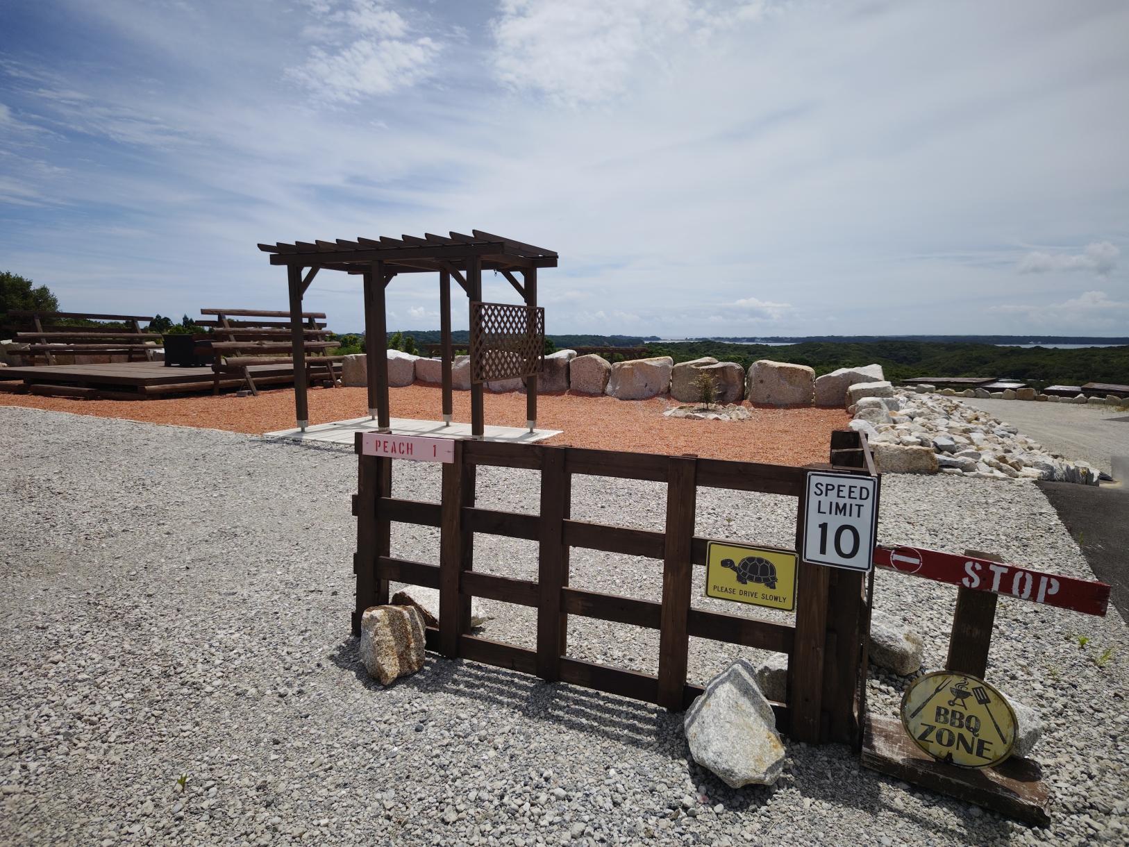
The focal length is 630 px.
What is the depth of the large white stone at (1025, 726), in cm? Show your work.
Endpoints: (1015, 700), (1020, 757)
True size ~ 25.0 cm
Size in pixels = sqrt((1020 - 1015)**2 + (757 - 700)**2) = 57 px
Distance from the camera = focal length * true size / size in pixels = 630 * 25.0 / 57 = 276.3 cm
